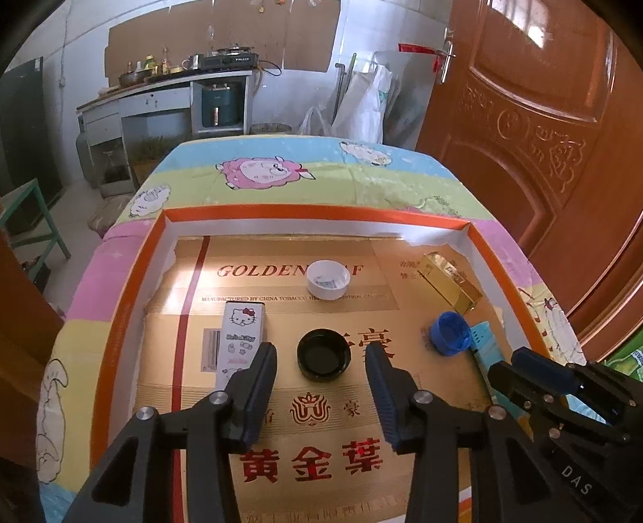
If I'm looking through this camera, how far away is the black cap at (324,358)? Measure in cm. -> Roughly 13.6 cm from the viewpoint.
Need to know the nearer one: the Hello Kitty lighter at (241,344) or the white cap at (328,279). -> It's the Hello Kitty lighter.
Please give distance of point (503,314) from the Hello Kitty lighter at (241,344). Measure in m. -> Around 0.214 m, point to point.
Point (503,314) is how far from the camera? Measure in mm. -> About 183 mm from the camera.
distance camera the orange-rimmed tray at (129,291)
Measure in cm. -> 13.1 cm from the camera.
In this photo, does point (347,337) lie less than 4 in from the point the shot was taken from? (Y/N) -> N
